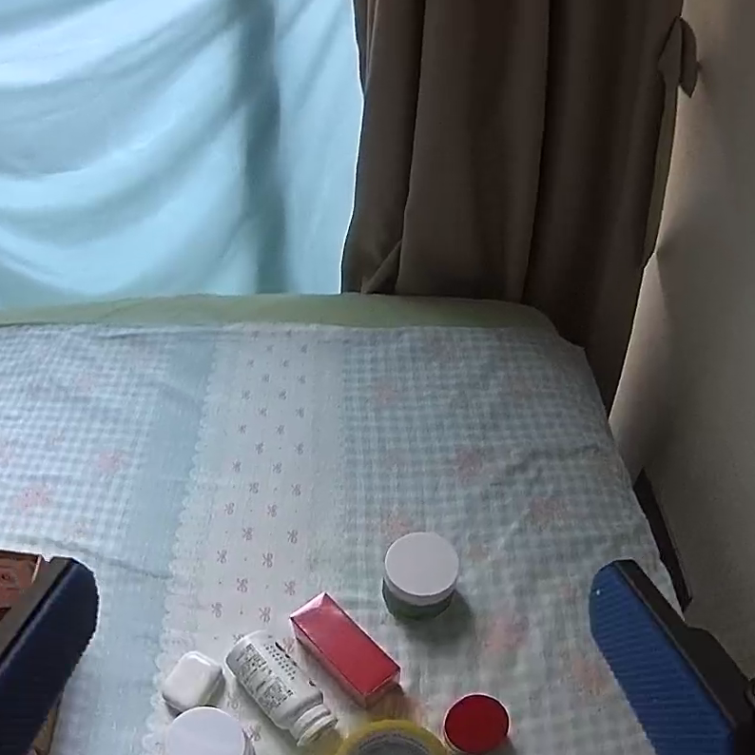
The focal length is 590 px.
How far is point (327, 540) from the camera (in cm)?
55.1
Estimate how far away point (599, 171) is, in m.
0.733
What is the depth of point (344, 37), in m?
0.782
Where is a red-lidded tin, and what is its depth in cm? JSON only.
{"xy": [474, 724], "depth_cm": 38.0}
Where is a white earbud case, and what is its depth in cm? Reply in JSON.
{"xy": [192, 681], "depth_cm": 43.3}
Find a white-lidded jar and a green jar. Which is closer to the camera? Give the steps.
White-lidded jar: pixel (206, 745), depth ≈ 37.7 cm
Green jar: pixel (420, 574), depth ≈ 46.7 cm
Comparison: 37.7 < 46.7
Closer to the camera: white-lidded jar
